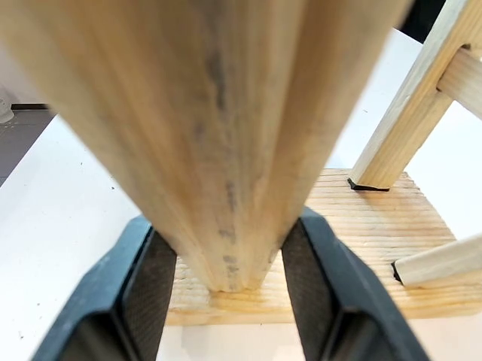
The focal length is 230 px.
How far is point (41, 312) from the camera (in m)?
0.140
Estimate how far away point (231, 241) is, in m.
0.071
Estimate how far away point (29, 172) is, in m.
0.234
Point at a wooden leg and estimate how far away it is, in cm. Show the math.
Location: (419, 105)
Opposite edges: (401, 86), (445, 110)
Size in pixels = sqrt((445 - 401)**2 + (110 - 86)**2) = 50 px
True size ~ 3.1 cm
Depth = focal length * true size / size in pixels = 230 * 3.1 / 50 = 14.3 cm
